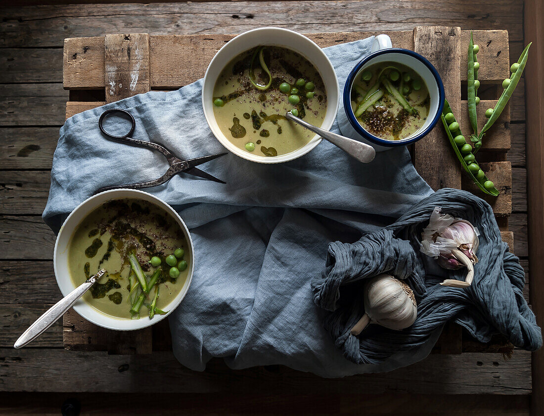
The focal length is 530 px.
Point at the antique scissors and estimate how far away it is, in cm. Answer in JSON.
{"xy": [154, 146], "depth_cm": 54.5}
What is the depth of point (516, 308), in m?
0.499
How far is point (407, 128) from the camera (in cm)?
51.7
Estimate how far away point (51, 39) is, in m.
0.699
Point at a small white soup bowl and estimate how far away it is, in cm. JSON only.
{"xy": [65, 251], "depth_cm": 51.4}
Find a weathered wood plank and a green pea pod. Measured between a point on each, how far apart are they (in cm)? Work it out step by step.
Weathered wood plank: pixel (200, 53), depth ≈ 55.5 cm
Green pea pod: pixel (472, 89), depth ≈ 55.0 cm
Gap in the image plane ≈ 28.6 cm
Depth gap = 55.5 − 55.0 = 0.5 cm
Straight-line distance = √(gap in the image plane² + depth gap²) = √(28.6² + 0.5²) = 28.6 cm
